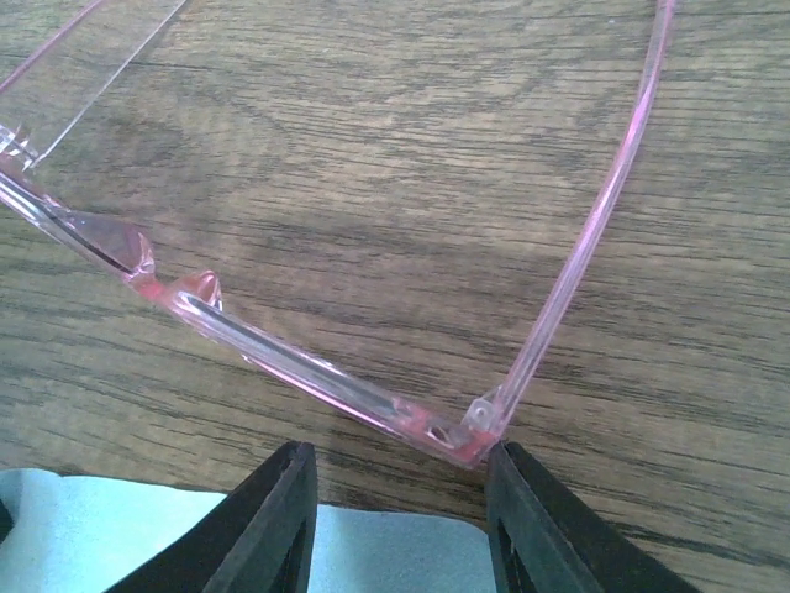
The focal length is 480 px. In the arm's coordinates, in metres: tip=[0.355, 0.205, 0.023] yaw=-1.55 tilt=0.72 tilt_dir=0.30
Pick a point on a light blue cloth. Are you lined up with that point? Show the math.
Light blue cloth: pixel (83, 531)
Where the gripper would land if lowered straight down: (410, 466)
Offset right in the picture ≈ -0.084 m
Offset up in the picture ≈ -0.017 m
Picture right, in the arm's axes = (cos(yaw), sin(yaw)) = (cos(-1.55), sin(-1.55)) = (0.021, -1.000)
Picture up, in the arm's axes = (-sin(yaw), cos(yaw)) = (1.000, 0.021)
Move = offset right × picture right + offset up × picture up = -0.084 × (0.021, -1.000) + (-0.017) × (1.000, 0.021) = (-0.019, 0.084) m
New position = tip + move = (0.355, 0.205) + (-0.019, 0.084) = (0.336, 0.289) m
Length of the move = √((-0.019)² + 0.084²) = 0.086 m
Lined up (within 0.02 m)? 0.086 ≥ 0.02, so no
